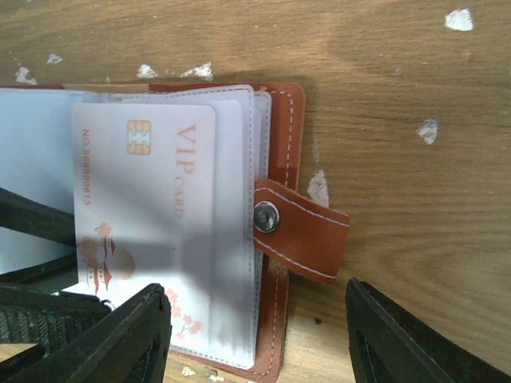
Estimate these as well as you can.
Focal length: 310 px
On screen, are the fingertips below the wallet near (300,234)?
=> yes
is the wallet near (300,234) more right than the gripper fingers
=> yes
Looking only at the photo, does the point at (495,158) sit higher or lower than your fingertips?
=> higher
